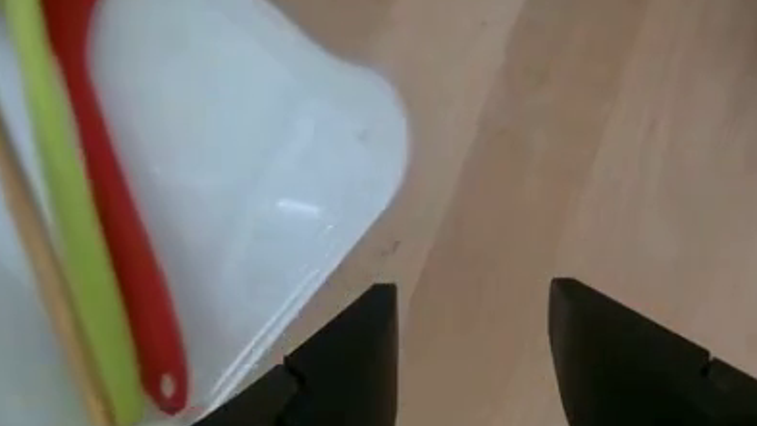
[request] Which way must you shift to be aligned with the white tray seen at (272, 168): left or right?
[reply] left
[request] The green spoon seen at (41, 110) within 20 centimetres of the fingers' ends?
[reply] Yes.
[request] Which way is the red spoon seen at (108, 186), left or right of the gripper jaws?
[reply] left
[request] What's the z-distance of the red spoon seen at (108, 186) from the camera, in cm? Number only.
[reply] 20.8
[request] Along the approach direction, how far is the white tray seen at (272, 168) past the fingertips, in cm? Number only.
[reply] 12.8
